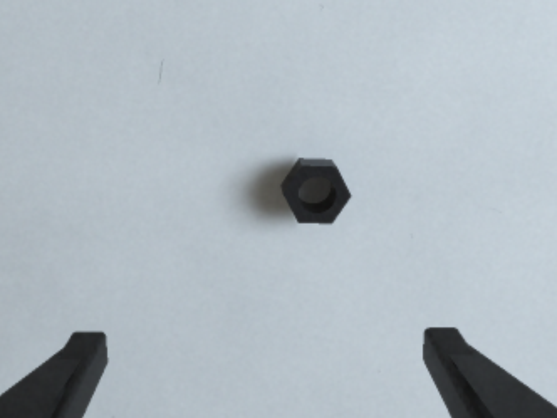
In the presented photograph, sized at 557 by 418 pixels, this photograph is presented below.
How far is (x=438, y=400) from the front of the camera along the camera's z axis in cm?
30.0

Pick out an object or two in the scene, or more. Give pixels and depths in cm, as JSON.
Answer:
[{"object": "nut", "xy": [322, 207], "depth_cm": 25.5}]

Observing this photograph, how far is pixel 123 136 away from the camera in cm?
24.6

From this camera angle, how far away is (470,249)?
275 mm

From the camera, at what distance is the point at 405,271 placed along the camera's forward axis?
0.907 feet

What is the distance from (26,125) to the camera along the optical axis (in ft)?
0.79

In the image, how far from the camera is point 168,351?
0.28 m

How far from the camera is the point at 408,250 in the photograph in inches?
10.76

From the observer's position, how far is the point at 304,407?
0.972 ft
